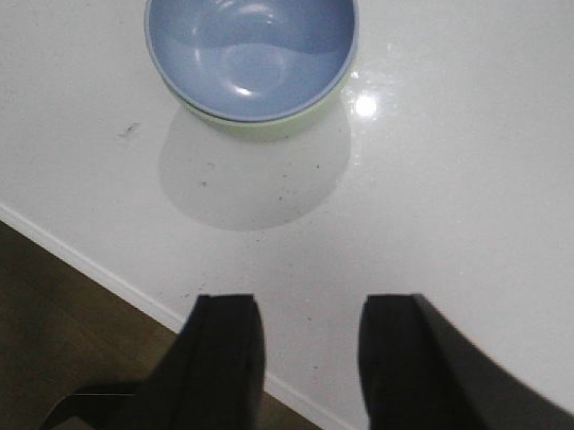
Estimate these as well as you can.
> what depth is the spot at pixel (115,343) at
1081 mm
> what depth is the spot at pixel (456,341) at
93 mm
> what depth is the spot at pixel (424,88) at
389 mm
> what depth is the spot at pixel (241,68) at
386 mm
